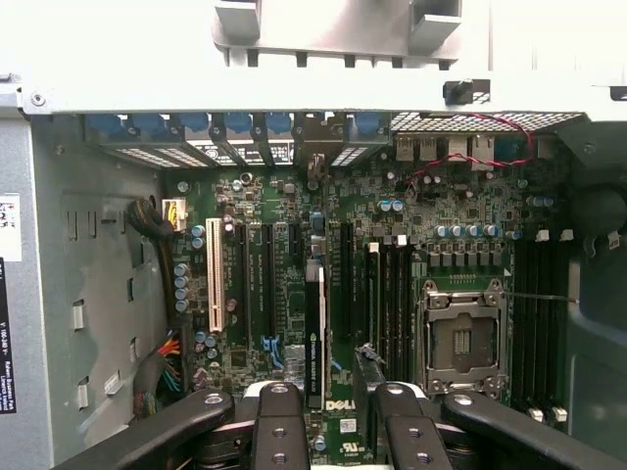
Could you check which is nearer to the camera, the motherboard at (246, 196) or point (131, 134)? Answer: point (131, 134)
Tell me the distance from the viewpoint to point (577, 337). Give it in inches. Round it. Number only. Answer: 12
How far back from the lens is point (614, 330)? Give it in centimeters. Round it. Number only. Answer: 28
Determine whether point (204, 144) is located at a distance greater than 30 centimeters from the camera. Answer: no
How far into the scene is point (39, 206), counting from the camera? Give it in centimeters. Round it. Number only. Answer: 16
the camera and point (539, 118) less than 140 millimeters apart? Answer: no
